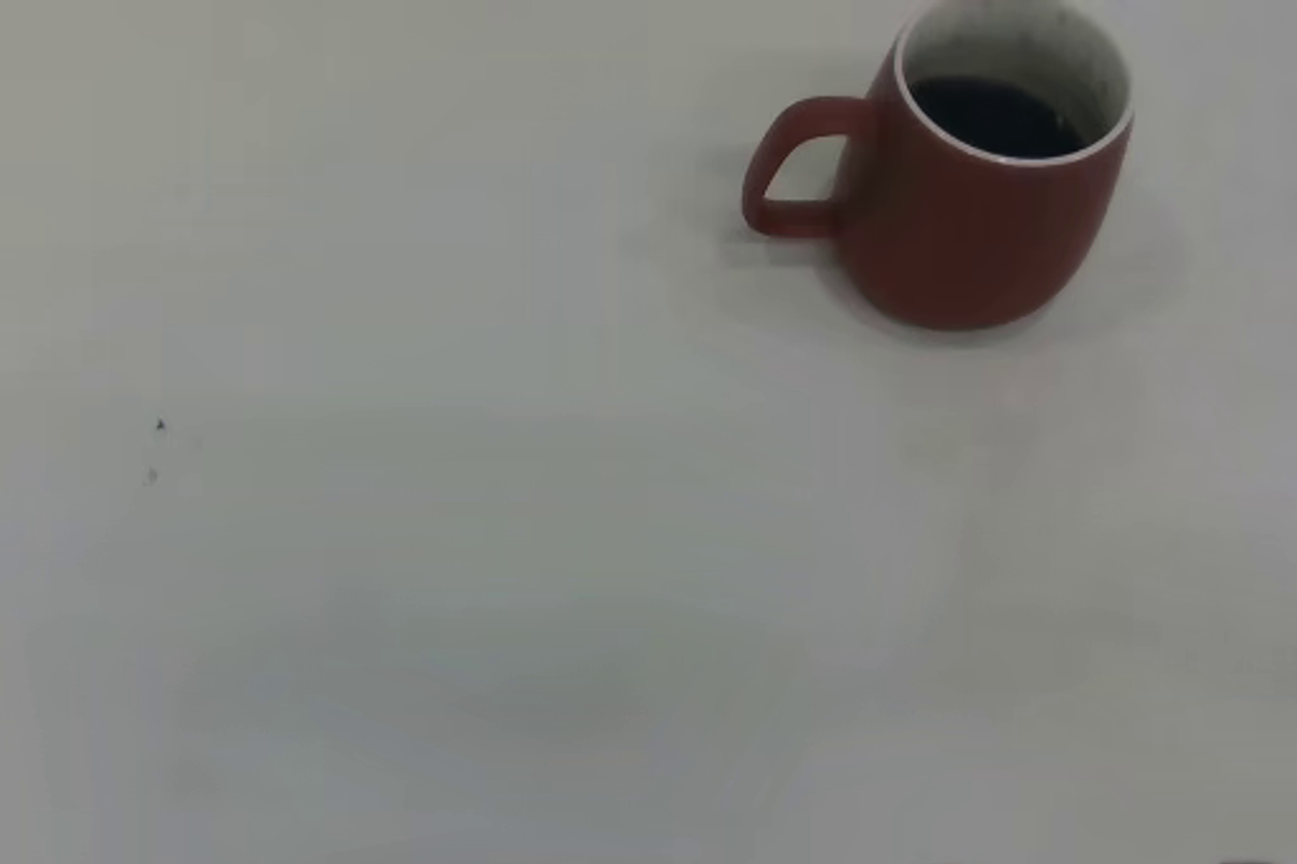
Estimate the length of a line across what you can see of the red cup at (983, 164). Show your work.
True size ≈ 9.4 cm
Edge pixels: (870, 91), (1096, 237)
Size in pixels = √((1096 − 870)² + (237 − 91)²) = 269 px
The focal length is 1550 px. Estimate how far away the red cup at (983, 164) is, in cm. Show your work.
Depth = focal length × true size / size in pixels = 1550 × 9.4 / 269 = 54.2 cm
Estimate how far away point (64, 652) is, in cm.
52.8
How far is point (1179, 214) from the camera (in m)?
0.60
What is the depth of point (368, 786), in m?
0.50
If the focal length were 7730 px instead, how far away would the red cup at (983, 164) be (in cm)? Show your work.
Depth = focal length × true size / size in pixels = 7730 × 9.4 / 269 = 270.1 cm
